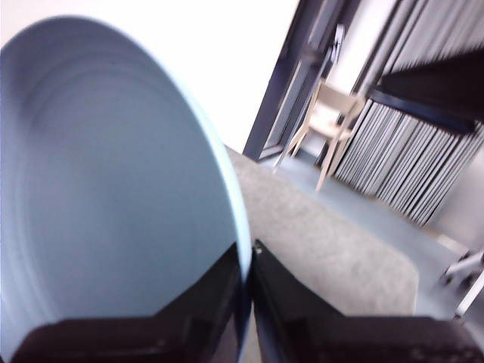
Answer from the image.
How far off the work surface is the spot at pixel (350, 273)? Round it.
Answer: 0 cm
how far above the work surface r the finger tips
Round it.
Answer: 26 cm
